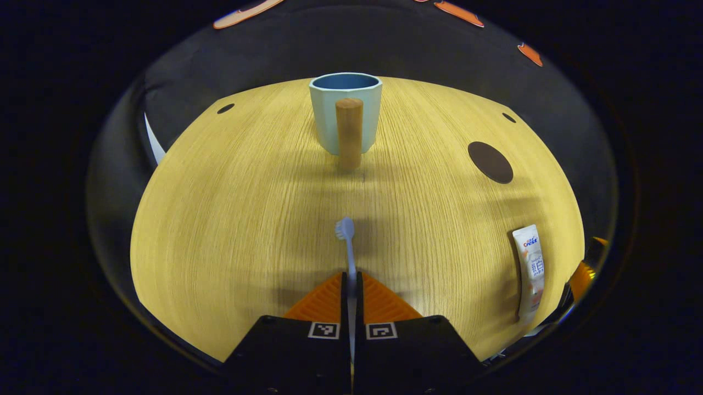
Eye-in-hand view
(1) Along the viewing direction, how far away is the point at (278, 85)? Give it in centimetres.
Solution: 37 cm
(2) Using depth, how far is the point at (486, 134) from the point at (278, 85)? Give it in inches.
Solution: 21 in
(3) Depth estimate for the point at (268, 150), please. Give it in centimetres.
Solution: 22 cm
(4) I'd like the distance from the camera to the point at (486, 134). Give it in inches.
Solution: 10 in
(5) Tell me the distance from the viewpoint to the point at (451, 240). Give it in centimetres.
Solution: 16 cm
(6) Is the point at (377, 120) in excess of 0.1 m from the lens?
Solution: Yep
